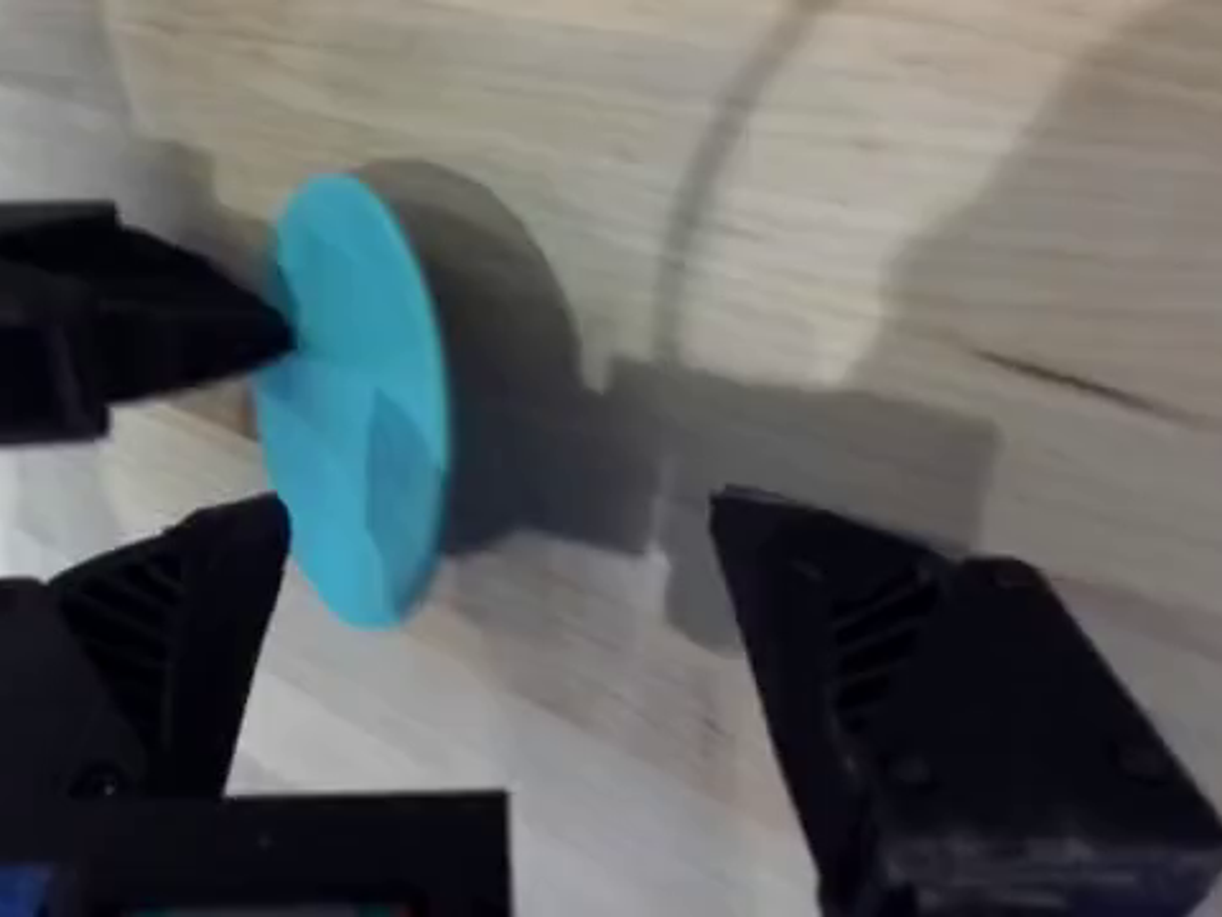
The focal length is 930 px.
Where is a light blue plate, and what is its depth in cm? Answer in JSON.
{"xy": [355, 393], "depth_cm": 23.9}
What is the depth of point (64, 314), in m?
0.21
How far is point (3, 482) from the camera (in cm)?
39.1
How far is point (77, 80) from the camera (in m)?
0.29
